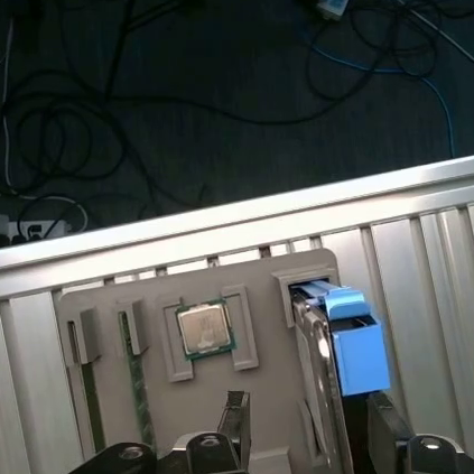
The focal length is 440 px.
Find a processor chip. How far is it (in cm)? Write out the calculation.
Location: (204, 325)
Edges: (199, 303), (210, 354)
Size in pixels = √((210 − 199)² + (354 − 303)²) = 52 px
Actual size ≈ 3.7 cm
Depth = focal length × actual size ÷ size in pixels = 440 × 3.7 ÷ 52 = 31.3 cm
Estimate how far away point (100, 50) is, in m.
1.17
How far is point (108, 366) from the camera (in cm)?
32.4
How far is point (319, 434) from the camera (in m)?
0.25
